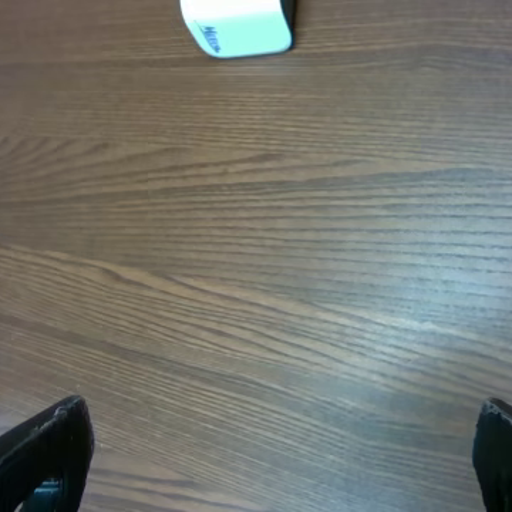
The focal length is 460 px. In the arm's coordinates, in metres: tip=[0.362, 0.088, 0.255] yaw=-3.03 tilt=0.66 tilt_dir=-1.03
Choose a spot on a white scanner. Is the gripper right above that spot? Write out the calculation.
White scanner: at (238, 27)
Where the gripper would land: (393, 356)
Offset right in the image ≈ -0.116 m
Offset up in the image ≈ 0.275 m
Image right, in the arm's axes = (cos(yaw), sin(yaw)) = (cos(-3.03), sin(-3.03)) = (-0.994, -0.111)
Image up, in the arm's axes = (-sin(yaw), cos(yaw)) = (0.111, -0.994)
Move = offset right × image right + offset up × image up = -0.116 × (-0.994, -0.111) + 0.275 × (0.111, -0.994) = (0.146, -0.260) m
New position = tip + move = (0.362, 0.088) + (0.146, -0.260) = (0.508, -0.172) m
Length of the move = √(0.146² + (-0.260)²) = 0.298 m
Lined up (within 0.02 m)? 0.298 ≥ 0.02, so no
